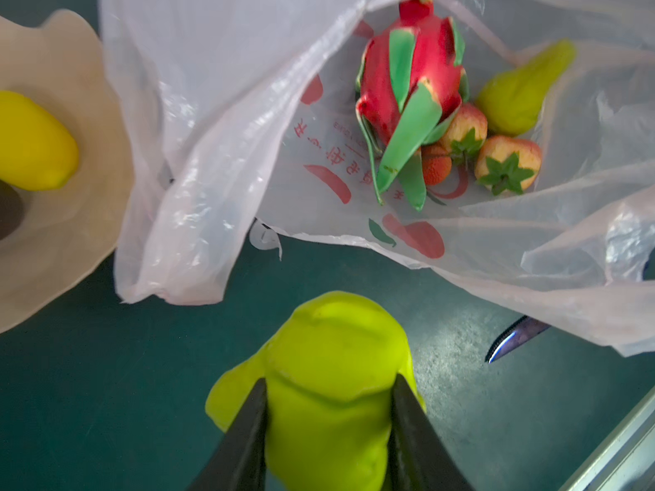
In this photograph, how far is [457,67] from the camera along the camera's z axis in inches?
9.42

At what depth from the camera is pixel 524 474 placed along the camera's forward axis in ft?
0.898

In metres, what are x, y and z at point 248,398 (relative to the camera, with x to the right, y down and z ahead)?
(-0.024, 0.044, 0.086)

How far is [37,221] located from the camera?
0.830ft

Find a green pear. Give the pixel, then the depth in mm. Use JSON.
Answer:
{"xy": [336, 342], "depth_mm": 92}

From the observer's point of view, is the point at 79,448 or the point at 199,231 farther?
the point at 79,448

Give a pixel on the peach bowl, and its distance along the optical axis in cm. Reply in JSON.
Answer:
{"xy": [60, 62], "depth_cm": 24.5}

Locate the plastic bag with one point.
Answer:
(211, 106)

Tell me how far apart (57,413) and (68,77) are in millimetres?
278

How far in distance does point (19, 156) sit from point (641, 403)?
623 millimetres

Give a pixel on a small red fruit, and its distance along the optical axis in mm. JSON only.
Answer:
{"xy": [436, 166], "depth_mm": 273}

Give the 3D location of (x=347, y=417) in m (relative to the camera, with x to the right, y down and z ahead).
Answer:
(0.006, 0.046, 0.080)

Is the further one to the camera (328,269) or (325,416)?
(328,269)

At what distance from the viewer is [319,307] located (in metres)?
0.101

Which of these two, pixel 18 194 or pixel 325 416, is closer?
pixel 325 416

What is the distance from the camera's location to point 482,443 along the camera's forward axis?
0.272 metres

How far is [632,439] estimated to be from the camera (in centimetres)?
28.6

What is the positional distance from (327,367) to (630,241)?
16.5 cm

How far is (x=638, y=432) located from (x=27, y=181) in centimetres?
61.9

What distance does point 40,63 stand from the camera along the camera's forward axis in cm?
24.6

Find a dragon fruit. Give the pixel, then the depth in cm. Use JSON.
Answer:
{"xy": [409, 83], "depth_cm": 22.3}

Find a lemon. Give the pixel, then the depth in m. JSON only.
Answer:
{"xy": [16, 139], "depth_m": 0.223}

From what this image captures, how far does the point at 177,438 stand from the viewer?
9.66 inches
